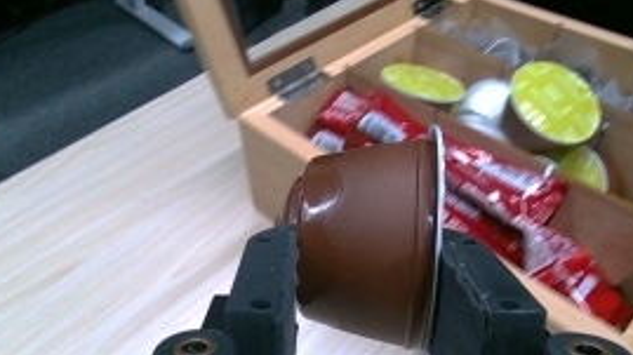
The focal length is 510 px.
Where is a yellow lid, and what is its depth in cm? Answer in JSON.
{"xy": [554, 99], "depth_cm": 27.8}
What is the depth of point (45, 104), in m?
1.62
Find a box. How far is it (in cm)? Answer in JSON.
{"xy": [427, 22], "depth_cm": 35.8}
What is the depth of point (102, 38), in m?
1.89
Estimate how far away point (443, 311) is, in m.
0.09
